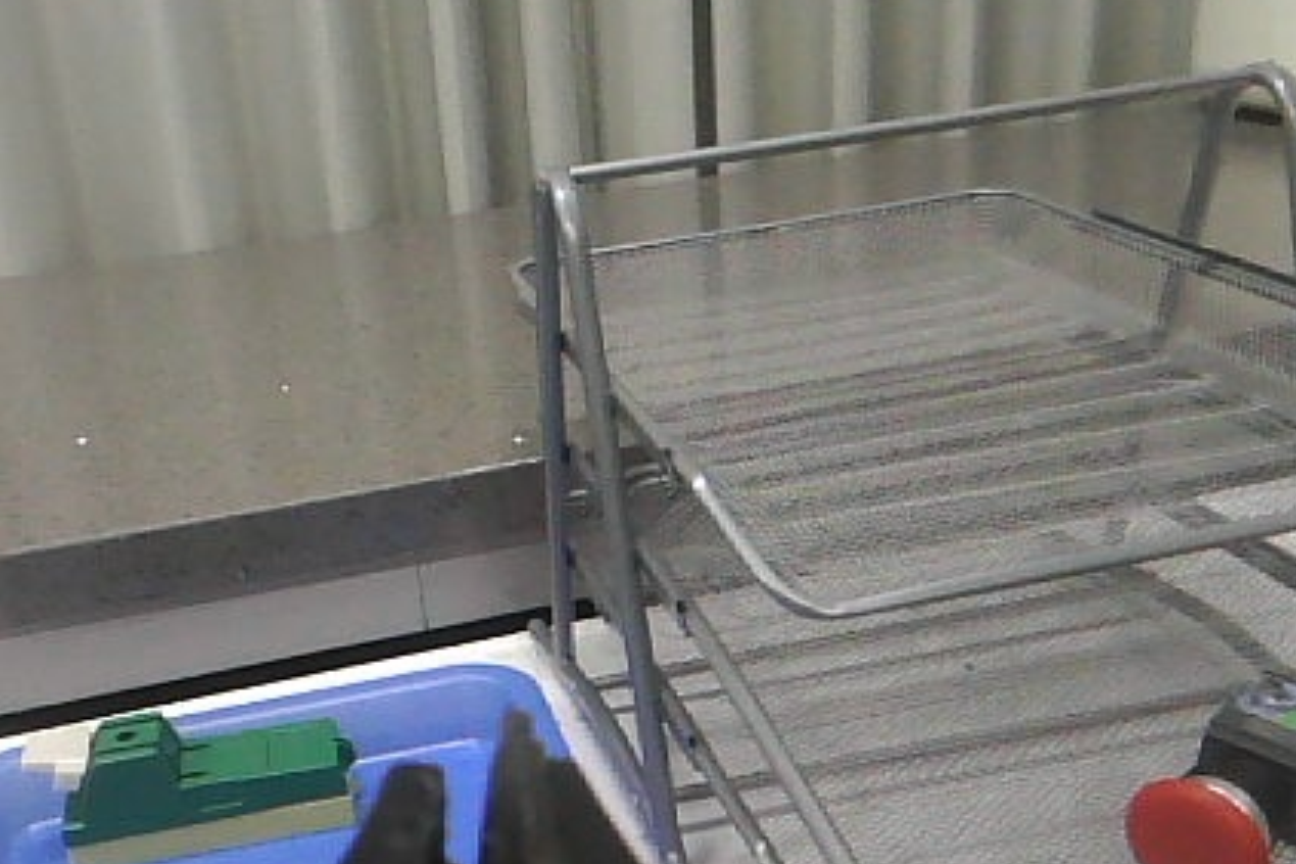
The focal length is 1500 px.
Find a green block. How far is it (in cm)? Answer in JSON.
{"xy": [163, 795], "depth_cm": 61.5}
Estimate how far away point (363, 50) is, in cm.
122.0
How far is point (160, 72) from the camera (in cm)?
117.5
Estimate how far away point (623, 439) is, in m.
0.574
